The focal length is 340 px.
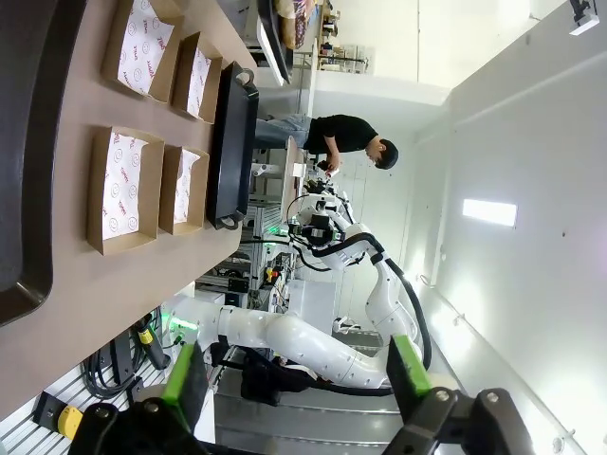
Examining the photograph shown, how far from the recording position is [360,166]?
15.662ft

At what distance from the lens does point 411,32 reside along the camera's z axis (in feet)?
13.086

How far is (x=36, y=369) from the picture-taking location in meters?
0.250

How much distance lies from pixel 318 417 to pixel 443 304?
197.8cm

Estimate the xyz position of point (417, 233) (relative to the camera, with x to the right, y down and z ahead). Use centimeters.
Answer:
(165.9, 2.5, 476.6)

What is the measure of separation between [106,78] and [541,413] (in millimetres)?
2539

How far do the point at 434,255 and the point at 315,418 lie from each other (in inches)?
99.08

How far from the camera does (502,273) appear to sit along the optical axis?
8.330ft

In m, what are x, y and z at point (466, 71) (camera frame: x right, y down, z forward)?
(2.175, -2.134, 3.864)

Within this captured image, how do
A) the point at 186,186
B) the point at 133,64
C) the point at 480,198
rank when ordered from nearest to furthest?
1. the point at 133,64
2. the point at 186,186
3. the point at 480,198

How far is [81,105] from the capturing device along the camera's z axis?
0.290 meters

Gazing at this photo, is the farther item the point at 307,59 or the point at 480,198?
the point at 307,59

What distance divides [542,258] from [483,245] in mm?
924

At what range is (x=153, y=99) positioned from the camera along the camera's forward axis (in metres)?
0.420

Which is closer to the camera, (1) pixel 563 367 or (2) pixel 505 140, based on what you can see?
(1) pixel 563 367

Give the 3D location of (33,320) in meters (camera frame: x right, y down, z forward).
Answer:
(-0.261, 0.086, 0.252)

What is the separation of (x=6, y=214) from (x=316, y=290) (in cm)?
273.3

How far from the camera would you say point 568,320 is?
5.327 ft

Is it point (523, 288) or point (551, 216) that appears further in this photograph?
point (523, 288)

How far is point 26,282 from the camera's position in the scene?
0.778 ft

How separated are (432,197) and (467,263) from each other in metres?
1.491

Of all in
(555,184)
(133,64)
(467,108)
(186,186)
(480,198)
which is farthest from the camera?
(467,108)

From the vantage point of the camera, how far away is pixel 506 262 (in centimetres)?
249.9
